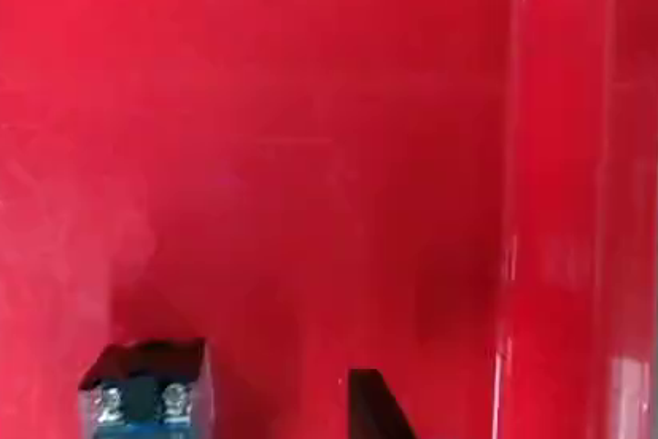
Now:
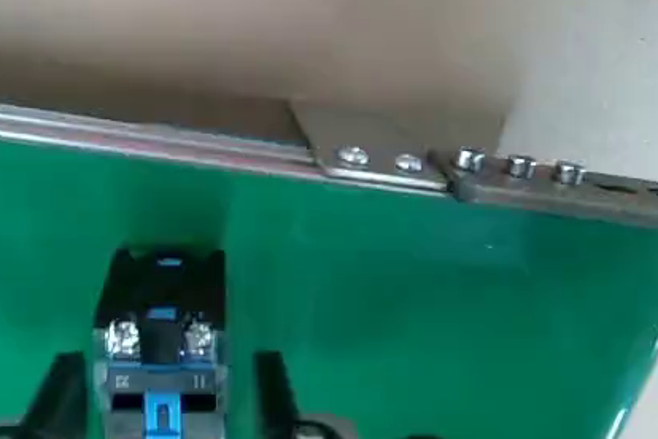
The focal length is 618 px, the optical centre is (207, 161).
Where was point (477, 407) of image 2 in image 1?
out of view
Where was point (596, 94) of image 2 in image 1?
out of view
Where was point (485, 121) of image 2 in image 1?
out of view
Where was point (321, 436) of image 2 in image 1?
on the gripper
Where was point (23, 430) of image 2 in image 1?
on the gripper
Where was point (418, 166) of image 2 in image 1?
out of view
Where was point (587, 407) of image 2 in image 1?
out of view
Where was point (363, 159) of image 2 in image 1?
out of view
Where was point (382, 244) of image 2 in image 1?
out of view
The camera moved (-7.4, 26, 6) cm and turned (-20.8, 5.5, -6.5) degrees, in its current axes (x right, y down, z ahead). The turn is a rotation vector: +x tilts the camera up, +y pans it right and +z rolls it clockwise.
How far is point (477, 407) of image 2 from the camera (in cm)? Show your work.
Same point in image 1: out of view, so can't triangulate
Estimated depth: about 18.3 cm
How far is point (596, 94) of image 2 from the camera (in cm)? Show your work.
Same point in image 1: out of view, so can't triangulate
Estimated depth: about 22.0 cm
